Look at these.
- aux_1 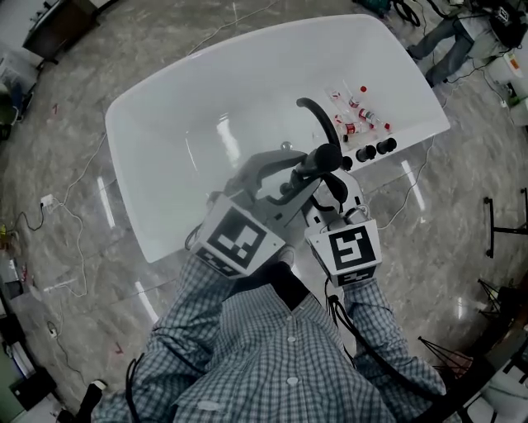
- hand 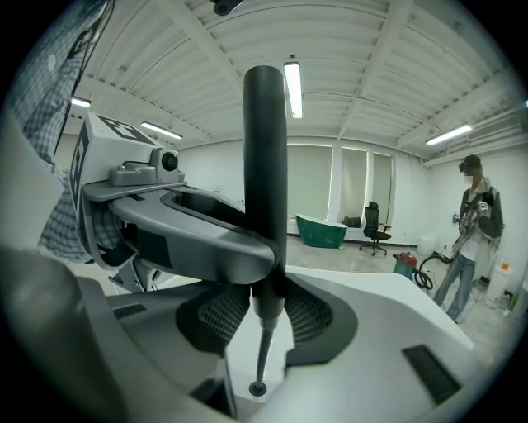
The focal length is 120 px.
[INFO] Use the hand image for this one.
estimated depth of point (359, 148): 2.7 m
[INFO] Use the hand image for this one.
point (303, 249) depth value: 2.6 m
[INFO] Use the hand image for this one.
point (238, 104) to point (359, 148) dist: 3.2 m
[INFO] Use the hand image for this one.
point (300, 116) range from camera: 1.9 m
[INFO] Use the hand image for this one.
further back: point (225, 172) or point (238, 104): Point (225, 172)
